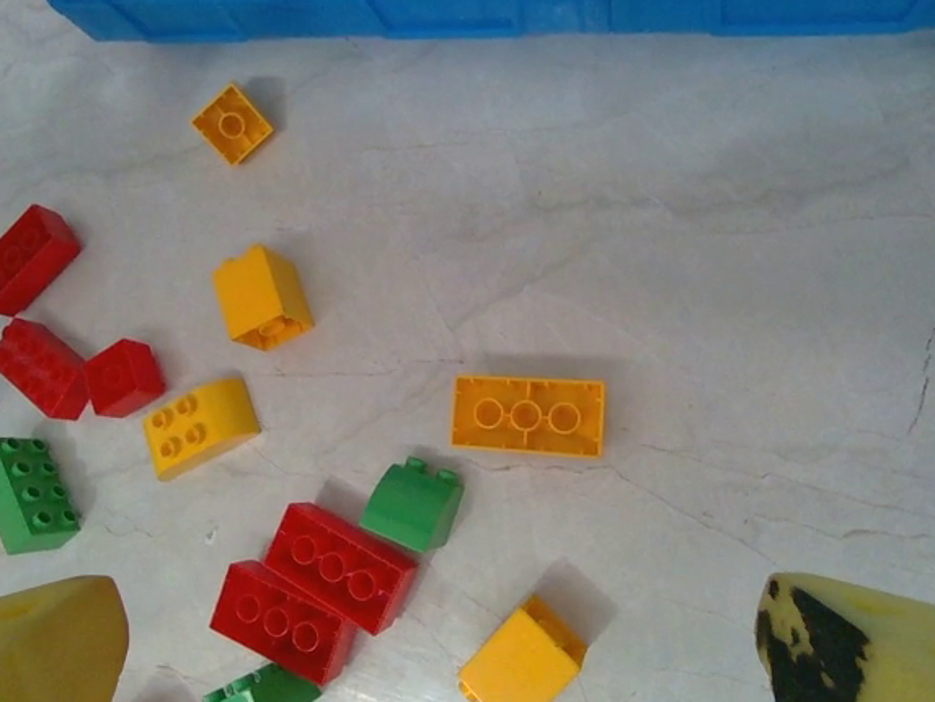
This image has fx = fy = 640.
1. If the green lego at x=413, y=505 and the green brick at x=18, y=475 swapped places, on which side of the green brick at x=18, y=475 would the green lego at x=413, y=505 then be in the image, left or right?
left
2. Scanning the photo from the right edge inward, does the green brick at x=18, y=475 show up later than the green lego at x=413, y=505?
yes
